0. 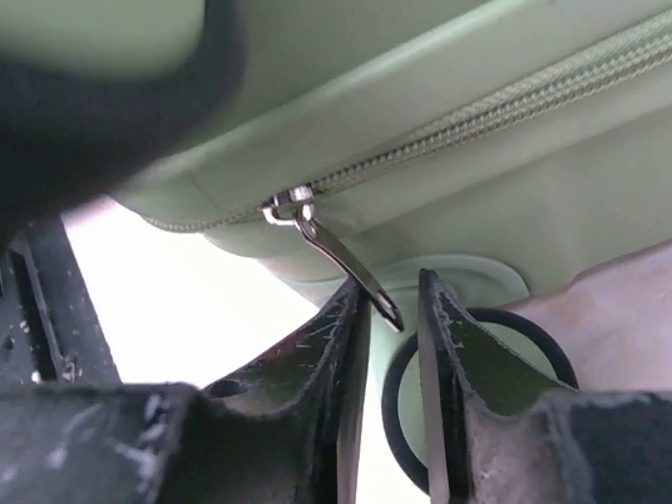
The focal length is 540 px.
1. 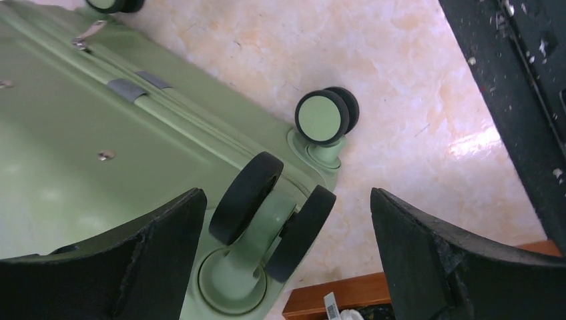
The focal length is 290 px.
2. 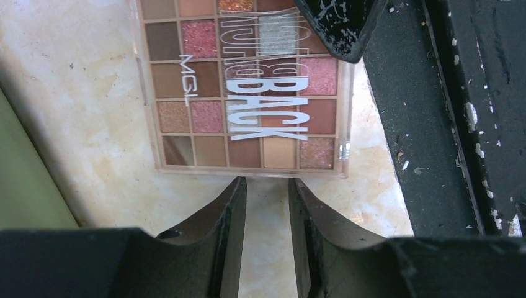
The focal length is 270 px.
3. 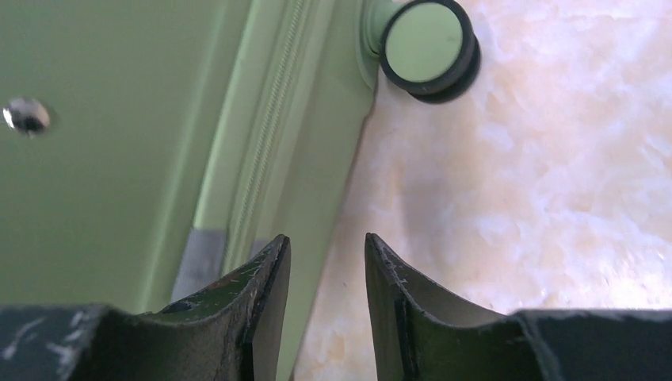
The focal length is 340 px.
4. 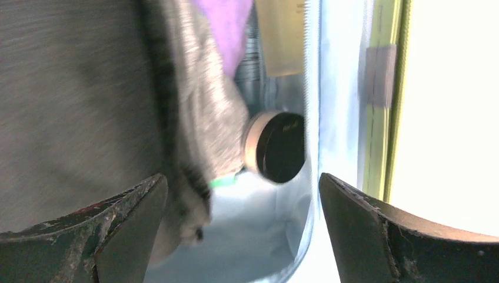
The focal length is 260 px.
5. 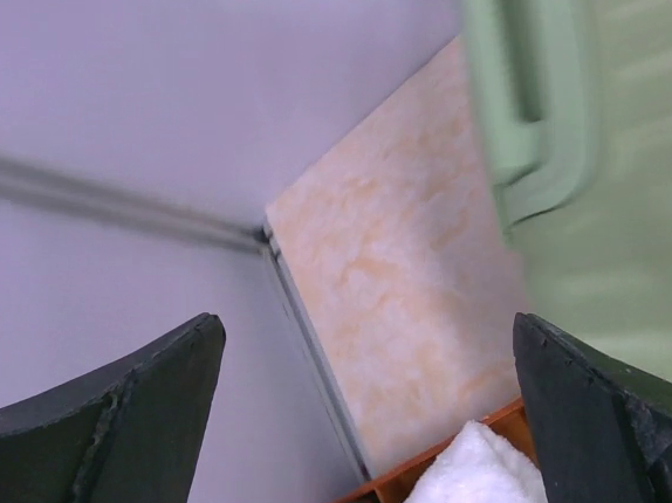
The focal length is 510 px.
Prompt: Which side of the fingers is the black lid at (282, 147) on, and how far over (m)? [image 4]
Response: Right: 0.031 m

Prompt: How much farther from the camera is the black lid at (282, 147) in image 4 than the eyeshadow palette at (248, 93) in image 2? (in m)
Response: 0.074 m

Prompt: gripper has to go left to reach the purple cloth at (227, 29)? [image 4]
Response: Yes

